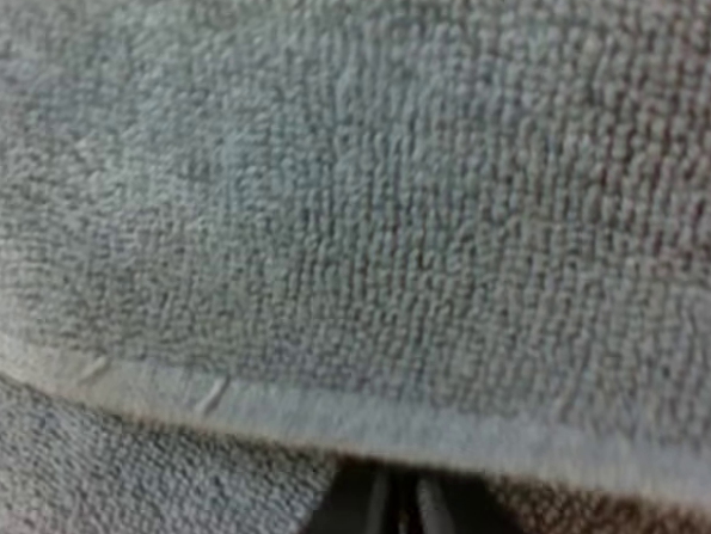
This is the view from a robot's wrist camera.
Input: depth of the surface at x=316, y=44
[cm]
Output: 9.7 cm
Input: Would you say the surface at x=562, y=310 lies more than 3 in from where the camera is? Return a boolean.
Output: true
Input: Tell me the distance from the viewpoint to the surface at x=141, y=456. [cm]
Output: 12.5 cm
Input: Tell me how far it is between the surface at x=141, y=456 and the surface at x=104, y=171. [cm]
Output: 4.9 cm
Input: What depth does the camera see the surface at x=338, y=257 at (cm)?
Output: 10.2 cm
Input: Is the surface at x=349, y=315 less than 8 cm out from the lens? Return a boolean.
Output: false
